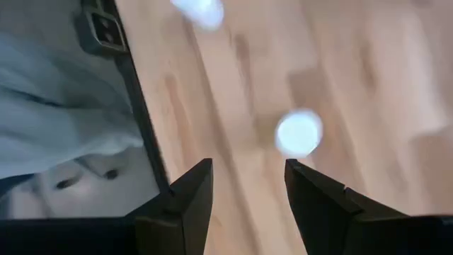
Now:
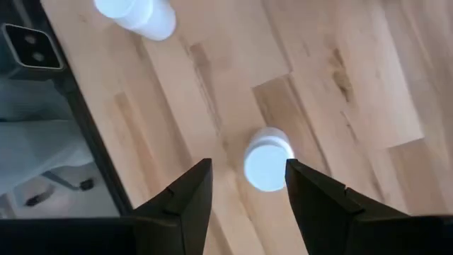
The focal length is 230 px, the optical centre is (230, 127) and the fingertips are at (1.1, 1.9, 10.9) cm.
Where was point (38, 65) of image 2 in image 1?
[109, 44]
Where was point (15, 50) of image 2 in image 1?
[95, 31]
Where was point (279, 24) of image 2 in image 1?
[315, 20]
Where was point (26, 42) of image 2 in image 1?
[103, 26]
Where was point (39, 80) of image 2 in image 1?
[104, 57]
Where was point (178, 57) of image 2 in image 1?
[223, 44]
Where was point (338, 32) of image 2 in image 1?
[368, 28]
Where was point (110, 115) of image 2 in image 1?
[158, 92]
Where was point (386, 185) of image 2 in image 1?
[406, 173]
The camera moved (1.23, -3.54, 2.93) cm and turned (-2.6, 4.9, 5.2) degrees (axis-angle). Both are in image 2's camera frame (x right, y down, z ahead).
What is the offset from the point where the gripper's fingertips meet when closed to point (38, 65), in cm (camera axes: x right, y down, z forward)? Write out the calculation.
In image 1: (109, 44)
Lens distortion: small
Without the rotation = (109, 44) rotated by (2.6, -4.9, -5.2) degrees = (72, 40)
Parallax in x = 72 - 38 = 34 px
Pixels from centre = 72 - 230 = -158 px
Depth = (focal length * move right - pixels from centre * move ahead) / parallax = (230 * 1.23 - (-158) * 2.93) / 34 = (282.9 - (-462.94)) / 34 = 745.84 / 34 = 21.9 cm
Right of the camera ≈ -18.6 cm
Down from the camera ≈ -6.0 cm
From the fingertips = (right, down, depth) - fingertips = (-18.6, -6.0, 21.9) - (1.1, 1.9, 10.9) = (-19.7, -7.9, 11.0) cm
Between the fingers? no
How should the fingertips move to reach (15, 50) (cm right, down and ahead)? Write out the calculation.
In image 1: (95, 31)
Lens distortion: small
Without the rotation = (95, 31) rotated by (2.6, -4.9, -5.2) degrees = (54, 27)
Parallax in x = 54 - 15 = 39 px
Pixels from centre = 54 - 230 = -176 px
Depth = (focal length * move right - pixels from centre * move ahead) / parallax = (230 * 1.23 - (-176) * 2.93) / 39 = (282.9 - (-515.68)) / 39 = 798.58 / 39 = 20.5 cm
Right of the camera ≈ -19.4 cm
Down from the camera ≈ -7.0 cm
From the fingertips = (right, down, depth) - fingertips = (-19.4, -7.0, 20.5) - (1.1, 1.9, 10.9) = (-20.5, -8.9, 9.6) cm
Between the fingers? no
